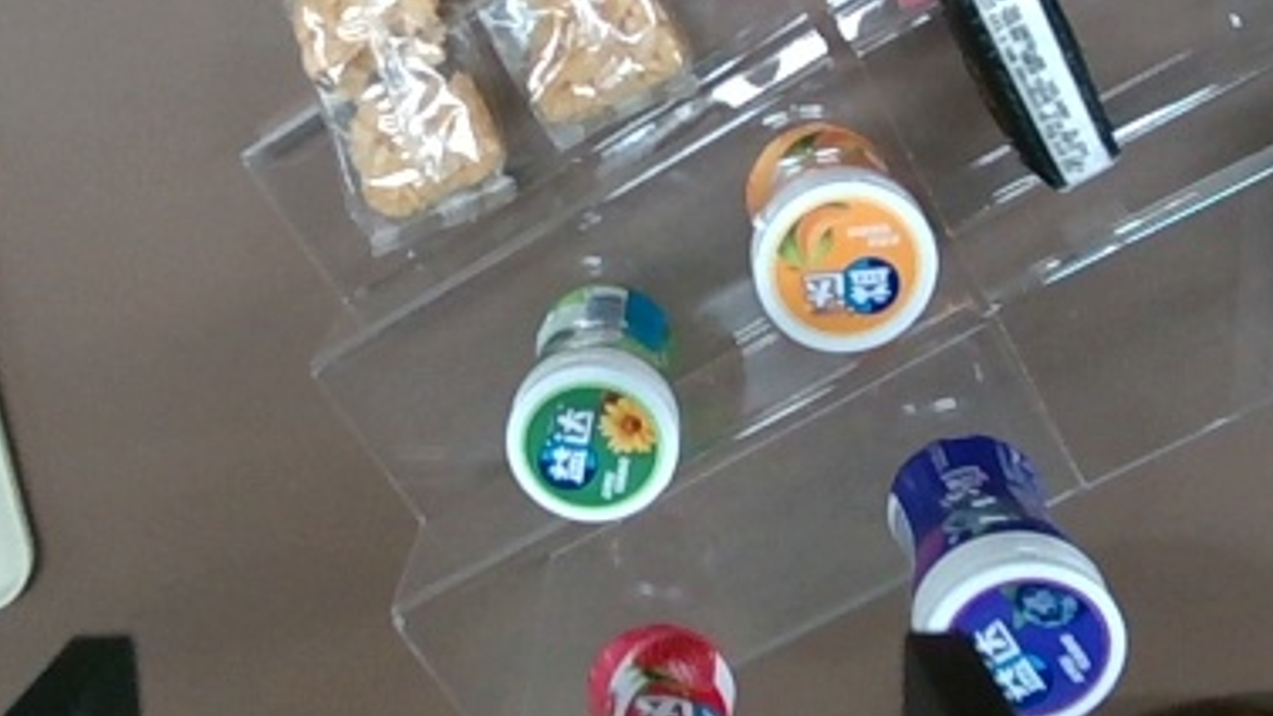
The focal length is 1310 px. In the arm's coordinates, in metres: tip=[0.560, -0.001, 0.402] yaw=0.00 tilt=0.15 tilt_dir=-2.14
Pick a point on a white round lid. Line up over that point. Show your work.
White round lid: at (592, 417)
Going straight down, the gripper lands at: (673, 93)
Gap right in the picture: about -0.021 m
Gap up in the picture: about -0.082 m
Picture right, in the arm's axes = (cos(yaw), sin(yaw)) = (cos(0.00), sin(0.00)) = (1.000, 0.000)
Picture up, in the arm's axes = (-sin(yaw), cos(yaw)) = (0.000, 1.000)
Move = gap right * picture right + gap up * picture up = -0.021 * (1.000, 0.000) + (-0.082) * (0.000, 1.000) = (-0.021, -0.082) m
Goal = tip + move = (0.560, -0.001) + (-0.021, -0.082) = (0.539, -0.083) m
Distance to move = sqrt((-0.021)^2 + (-0.082)^2) = 0.085 m
Already lined up (within 0.02 m)? 0.085 >= 0.02, so no
